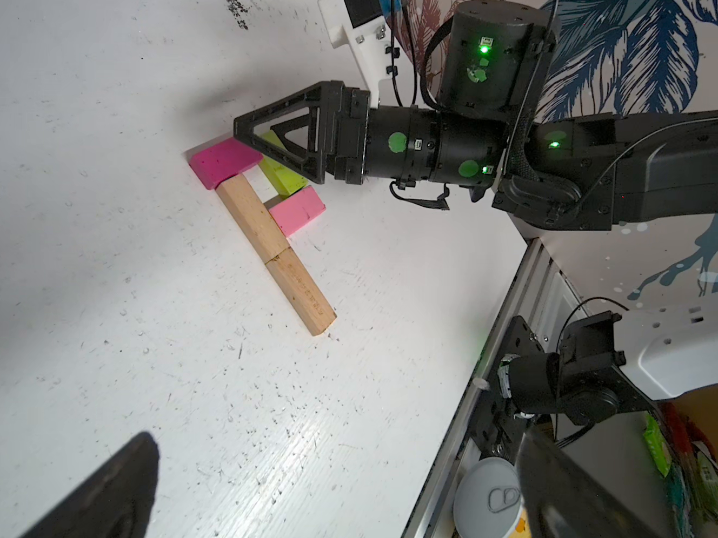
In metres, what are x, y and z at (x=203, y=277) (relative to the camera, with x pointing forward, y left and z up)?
(0.284, 0.125, -0.006)

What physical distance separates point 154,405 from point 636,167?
348 millimetres

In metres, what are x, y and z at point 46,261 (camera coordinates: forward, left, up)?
(0.223, 0.202, 0.005)

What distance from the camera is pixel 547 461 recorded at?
90 millimetres

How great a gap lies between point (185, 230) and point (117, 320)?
80 millimetres

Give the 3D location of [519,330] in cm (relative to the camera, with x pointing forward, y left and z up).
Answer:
(53.4, -22.3, -7.9)

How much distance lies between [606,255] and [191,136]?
0.659 meters

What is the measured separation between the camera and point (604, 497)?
0.077 m

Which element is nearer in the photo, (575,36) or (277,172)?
(277,172)

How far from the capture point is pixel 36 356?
0.686ft

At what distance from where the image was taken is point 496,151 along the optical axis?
283 millimetres

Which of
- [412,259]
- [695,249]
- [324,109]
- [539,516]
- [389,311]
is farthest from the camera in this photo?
[695,249]

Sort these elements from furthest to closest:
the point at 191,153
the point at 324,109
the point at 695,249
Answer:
the point at 695,249
the point at 191,153
the point at 324,109

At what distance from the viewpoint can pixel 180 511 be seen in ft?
0.777

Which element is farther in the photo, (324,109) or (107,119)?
(107,119)

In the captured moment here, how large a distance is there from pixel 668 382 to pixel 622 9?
0.415 m

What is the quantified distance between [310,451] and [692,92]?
23.12 inches

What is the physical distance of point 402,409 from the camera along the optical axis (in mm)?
377

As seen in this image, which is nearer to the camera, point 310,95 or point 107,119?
point 310,95

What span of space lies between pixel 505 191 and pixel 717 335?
0.201 m

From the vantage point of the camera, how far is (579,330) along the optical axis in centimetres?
41.0

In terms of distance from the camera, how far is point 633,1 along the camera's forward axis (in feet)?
1.459

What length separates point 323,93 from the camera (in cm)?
24.0
